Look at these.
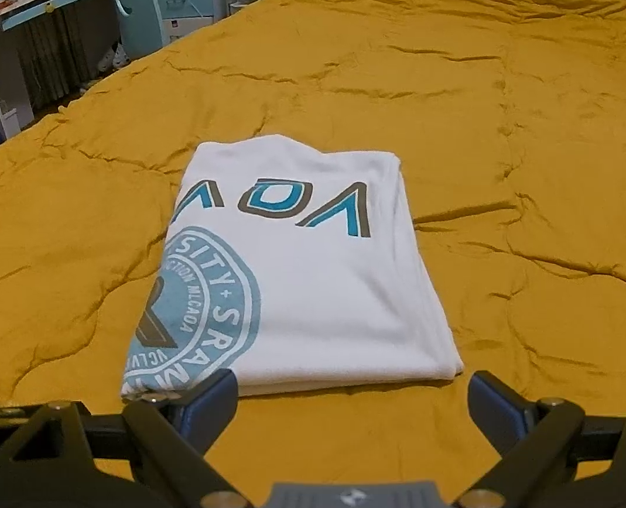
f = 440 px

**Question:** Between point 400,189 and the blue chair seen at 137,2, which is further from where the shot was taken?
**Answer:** The blue chair seen at 137,2

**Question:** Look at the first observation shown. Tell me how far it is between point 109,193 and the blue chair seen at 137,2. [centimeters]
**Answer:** Roughly 110.9cm

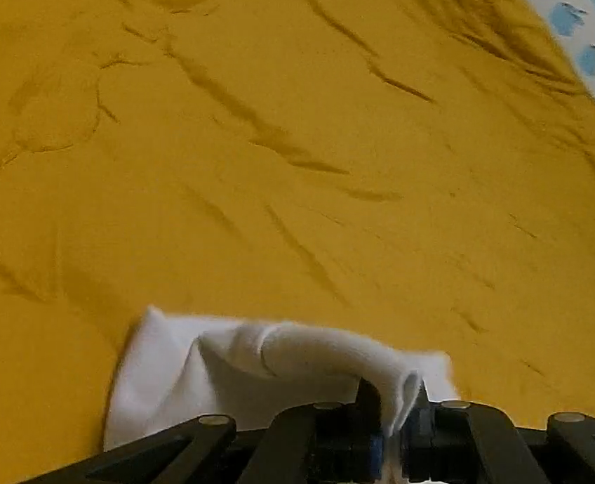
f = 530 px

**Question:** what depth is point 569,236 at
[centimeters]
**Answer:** Roughly 98.9cm

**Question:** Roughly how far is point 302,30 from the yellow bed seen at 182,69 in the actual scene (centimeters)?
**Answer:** Roughly 23.8cm

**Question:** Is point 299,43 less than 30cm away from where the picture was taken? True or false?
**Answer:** False

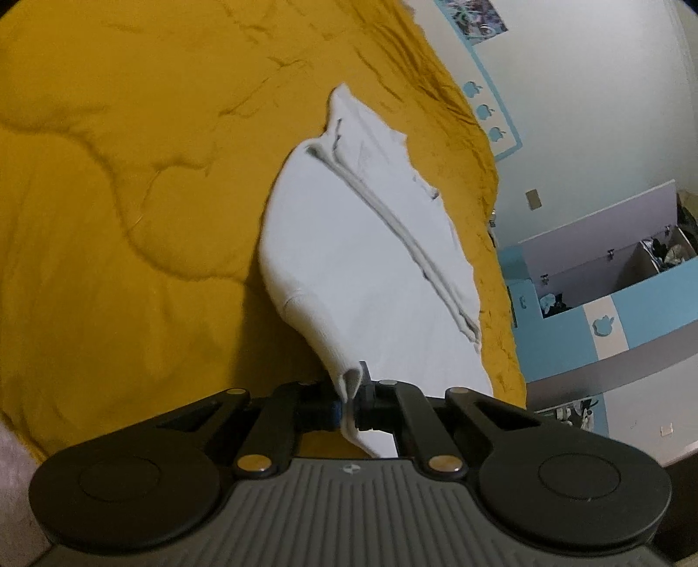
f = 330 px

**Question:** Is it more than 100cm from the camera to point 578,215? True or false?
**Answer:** True

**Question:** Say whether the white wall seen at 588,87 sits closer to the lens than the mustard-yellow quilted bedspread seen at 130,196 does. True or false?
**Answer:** False

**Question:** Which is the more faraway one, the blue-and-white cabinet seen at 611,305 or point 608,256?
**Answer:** Point 608,256

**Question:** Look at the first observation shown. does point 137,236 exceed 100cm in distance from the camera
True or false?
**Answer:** False

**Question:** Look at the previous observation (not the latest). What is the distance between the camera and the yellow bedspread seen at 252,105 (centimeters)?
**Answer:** Roughly 38.7cm

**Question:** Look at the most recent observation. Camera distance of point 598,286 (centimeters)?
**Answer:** Roughly 197.2cm

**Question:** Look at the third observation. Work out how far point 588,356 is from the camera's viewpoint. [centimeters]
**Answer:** Roughly 147.9cm

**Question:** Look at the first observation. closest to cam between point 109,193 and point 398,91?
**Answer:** Point 109,193

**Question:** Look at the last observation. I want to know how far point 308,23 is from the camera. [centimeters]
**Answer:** Roughly 52.5cm

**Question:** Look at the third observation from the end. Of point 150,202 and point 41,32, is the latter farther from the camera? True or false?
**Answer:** True

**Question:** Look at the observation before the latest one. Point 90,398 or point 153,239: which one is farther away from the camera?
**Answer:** Point 153,239

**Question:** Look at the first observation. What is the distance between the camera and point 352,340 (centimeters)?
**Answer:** Roughly 33.6cm

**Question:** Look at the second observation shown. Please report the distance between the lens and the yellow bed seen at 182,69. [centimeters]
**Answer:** Roughly 34.6cm

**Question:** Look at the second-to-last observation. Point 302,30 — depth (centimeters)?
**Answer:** Roughly 54.1cm

